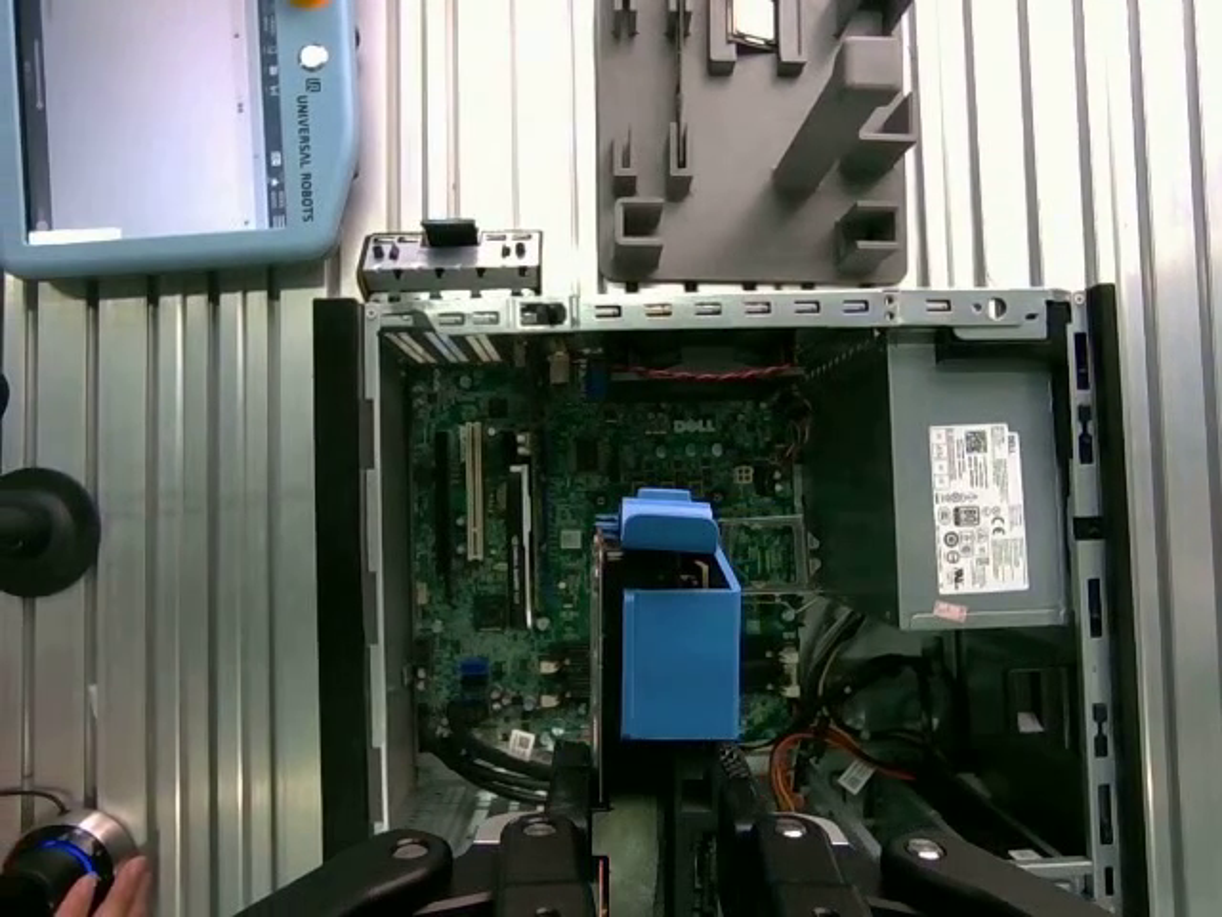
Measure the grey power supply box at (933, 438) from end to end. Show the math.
Real size ≈ 13.5 cm
Endpoints: (930, 334), (940, 628)
Size in pixels = sqrt((940 - 930)^2 + (628 - 334)^2) = 294 px
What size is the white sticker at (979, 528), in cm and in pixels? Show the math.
Real size ≈ 7.6 cm
Endpoints: (974, 424), (983, 590)
Size in pixels = sqrt((983 - 974)^2 + (590 - 424)^2) = 166 px
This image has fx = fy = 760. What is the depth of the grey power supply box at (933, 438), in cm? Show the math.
Distance = focal length * real size / size in pixels = 760 * 13.5 / 294 = 34.9 cm
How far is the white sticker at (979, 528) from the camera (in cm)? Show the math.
Distance = focal length * real size / size in pixels = 760 * 7.6 / 166 = 34.8 cm
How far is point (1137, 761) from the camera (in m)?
0.330
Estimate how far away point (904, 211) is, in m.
0.505
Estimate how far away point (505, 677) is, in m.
0.473
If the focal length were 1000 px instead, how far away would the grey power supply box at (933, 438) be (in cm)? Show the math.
Distance = focal length * real size / size in pixels = 1000 * 13.5 / 294 = 45.9 cm
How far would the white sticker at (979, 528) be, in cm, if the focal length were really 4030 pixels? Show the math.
Distance = focal length * real size / size in pixels = 4030 * 7.6 / 166 = 184.5 cm
